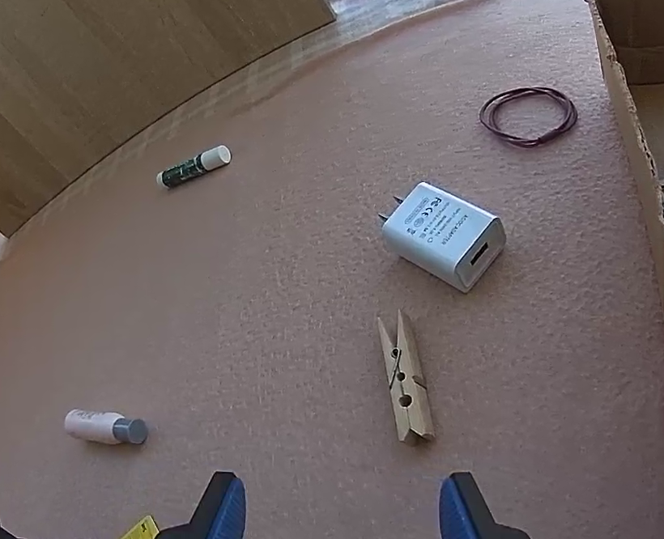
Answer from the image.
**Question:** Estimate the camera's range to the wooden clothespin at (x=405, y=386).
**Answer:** 202 mm

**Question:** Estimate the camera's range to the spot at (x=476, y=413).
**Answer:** 191 mm

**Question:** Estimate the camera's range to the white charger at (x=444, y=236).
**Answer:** 217 mm

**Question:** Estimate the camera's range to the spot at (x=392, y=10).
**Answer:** 407 mm

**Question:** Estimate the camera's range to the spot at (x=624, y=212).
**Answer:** 204 mm

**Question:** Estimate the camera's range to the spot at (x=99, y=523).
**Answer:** 262 mm

